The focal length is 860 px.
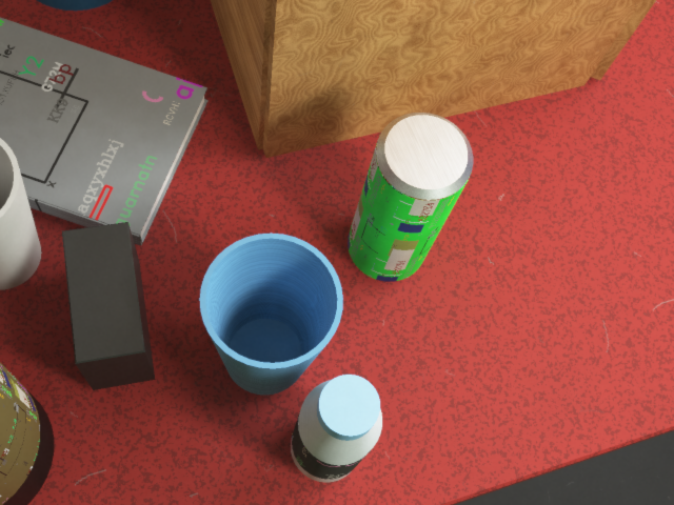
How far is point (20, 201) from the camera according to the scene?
0.465m

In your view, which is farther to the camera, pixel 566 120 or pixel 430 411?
pixel 566 120

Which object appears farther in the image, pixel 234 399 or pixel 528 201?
pixel 528 201

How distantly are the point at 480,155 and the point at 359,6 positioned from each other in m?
0.185

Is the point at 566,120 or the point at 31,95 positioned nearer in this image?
the point at 31,95

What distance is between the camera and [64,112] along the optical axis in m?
0.573

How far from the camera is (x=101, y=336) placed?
0.471 m

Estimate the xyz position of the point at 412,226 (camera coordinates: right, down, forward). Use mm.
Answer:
(42, -15, 483)

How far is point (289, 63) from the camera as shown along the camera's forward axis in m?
0.496

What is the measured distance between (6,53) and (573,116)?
0.405 meters

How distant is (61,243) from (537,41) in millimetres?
337

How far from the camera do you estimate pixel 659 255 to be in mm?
601

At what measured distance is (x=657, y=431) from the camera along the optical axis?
0.552m

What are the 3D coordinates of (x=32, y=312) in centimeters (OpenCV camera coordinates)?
(-19.1, 3.8, 53.7)

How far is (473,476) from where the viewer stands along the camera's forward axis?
0.529 metres

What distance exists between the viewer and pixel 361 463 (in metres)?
0.524

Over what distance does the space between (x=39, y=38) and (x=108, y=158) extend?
106mm
